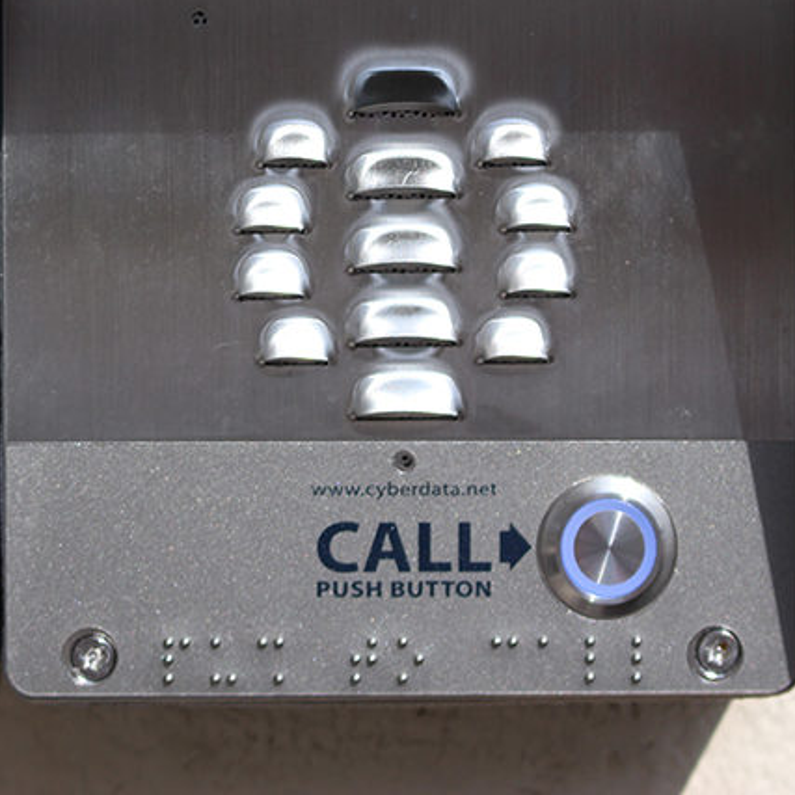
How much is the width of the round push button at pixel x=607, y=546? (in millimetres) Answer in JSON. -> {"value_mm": 22}
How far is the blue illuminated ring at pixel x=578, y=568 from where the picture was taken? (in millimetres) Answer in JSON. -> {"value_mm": 336}
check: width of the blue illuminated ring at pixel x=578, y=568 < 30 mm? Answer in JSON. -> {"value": true}
